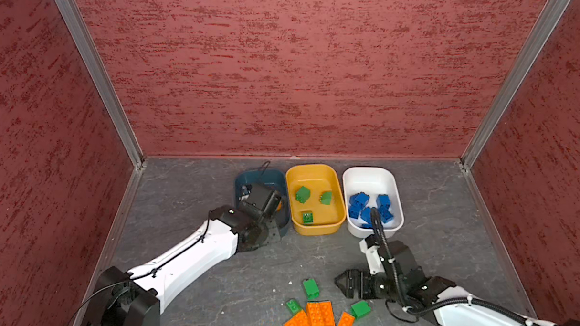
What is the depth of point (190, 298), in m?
0.916
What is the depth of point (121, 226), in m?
1.088
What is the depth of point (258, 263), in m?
0.981
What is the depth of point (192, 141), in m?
1.236
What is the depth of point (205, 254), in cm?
54.4
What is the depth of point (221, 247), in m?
0.576
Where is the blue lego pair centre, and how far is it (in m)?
(357, 202), 1.049 m
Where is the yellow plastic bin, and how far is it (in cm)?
(316, 191), 113.3 cm
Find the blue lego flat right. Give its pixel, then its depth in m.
(354, 207), 1.066 m
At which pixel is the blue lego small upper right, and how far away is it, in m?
(383, 201), 1.089 m
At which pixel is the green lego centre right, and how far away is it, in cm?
(311, 289), 90.5 cm
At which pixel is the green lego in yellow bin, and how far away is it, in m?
(303, 194), 1.117 m
